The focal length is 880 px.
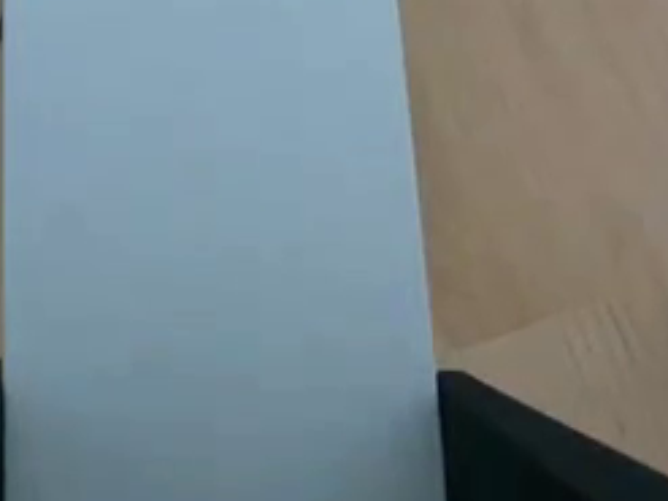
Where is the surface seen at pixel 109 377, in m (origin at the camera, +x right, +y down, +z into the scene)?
(-0.026, 0.015, 0.100)

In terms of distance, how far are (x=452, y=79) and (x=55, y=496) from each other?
156mm

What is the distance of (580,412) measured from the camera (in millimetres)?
213

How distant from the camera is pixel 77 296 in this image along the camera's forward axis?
102mm

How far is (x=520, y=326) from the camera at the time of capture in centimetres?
21.4

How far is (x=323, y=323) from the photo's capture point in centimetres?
10.8

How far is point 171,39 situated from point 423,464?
6.0cm

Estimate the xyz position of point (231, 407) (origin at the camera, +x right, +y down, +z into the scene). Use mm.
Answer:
(-12, 18, 103)

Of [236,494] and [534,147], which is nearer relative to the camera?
[236,494]

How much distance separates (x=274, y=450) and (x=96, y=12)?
0.192 feet

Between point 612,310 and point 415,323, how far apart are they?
121 mm

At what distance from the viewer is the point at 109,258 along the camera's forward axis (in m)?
0.103

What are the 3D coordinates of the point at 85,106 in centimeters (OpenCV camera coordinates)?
(-3.1, -1.8, 10.6)

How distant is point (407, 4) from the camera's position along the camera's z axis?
0.736ft

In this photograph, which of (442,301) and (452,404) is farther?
(442,301)

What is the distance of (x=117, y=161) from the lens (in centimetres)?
10.6

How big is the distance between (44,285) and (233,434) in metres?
0.028

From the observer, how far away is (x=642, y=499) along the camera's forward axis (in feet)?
0.262

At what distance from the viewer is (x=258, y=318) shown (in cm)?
10.6

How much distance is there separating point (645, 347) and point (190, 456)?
14.6 cm
